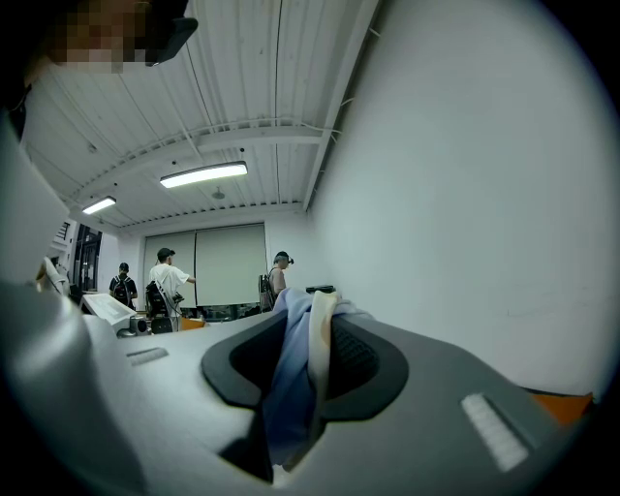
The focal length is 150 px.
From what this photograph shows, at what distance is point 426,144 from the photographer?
1.663 ft

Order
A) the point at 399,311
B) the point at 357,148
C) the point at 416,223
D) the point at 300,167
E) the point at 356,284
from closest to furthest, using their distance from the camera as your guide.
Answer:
the point at 416,223
the point at 399,311
the point at 357,148
the point at 356,284
the point at 300,167

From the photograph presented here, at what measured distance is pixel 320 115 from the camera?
4.227ft

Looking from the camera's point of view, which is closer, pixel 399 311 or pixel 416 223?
pixel 416 223

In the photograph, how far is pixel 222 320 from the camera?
275.4cm

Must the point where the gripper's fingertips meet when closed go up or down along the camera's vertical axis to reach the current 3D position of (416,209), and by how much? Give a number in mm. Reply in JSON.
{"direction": "up", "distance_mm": 246}

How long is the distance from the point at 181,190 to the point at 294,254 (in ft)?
8.093

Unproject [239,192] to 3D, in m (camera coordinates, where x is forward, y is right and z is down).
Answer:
(2.478, -1.294, -0.983)

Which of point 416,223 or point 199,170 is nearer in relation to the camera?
point 416,223

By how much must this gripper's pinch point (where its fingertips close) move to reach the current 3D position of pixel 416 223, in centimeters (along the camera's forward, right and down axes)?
(58.9, 58.9, -17.4)

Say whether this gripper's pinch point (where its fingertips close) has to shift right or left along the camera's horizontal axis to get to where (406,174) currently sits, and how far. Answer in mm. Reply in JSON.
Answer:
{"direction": "right", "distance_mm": 557}

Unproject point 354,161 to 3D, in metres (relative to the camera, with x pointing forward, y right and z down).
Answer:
(1.223, 0.412, -0.782)

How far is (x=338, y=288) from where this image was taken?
194.3cm

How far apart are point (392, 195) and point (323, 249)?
1.709 m

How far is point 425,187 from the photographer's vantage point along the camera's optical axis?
588 mm

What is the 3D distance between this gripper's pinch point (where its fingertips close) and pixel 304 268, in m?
2.829

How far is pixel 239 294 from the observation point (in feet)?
9.292

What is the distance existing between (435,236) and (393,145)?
600 millimetres

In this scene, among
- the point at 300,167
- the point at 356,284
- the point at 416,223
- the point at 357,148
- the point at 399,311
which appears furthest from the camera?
the point at 300,167

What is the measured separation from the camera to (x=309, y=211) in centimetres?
311.4

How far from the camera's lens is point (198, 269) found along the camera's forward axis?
9.283ft

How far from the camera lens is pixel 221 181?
2087 mm

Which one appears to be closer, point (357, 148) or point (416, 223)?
point (416, 223)

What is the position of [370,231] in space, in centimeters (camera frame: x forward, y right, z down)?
(113.6, 49.4, -11.6)

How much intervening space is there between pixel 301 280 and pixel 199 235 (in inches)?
102.95

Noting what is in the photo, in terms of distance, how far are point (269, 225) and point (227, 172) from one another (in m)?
1.613

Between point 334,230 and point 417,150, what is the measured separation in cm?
136.8
